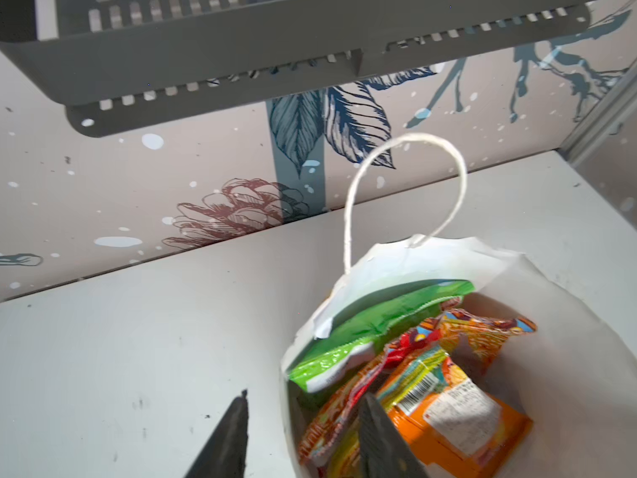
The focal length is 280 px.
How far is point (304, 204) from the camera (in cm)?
54.1
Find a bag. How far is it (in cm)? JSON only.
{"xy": [604, 449], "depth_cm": 19.0}
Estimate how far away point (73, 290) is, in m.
0.485
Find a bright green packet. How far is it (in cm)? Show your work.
Position in the image: (358, 339)
Opposite edges: (294, 381), (450, 280)
Span in the image = sqrt((450 - 294)^2 + (381 - 280)^2) = 186 px
True span ≈ 15.8 cm
Depth = focal length * true span / span in the image = 280 * 15.8 / 186 = 23.8 cm
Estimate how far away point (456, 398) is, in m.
0.220
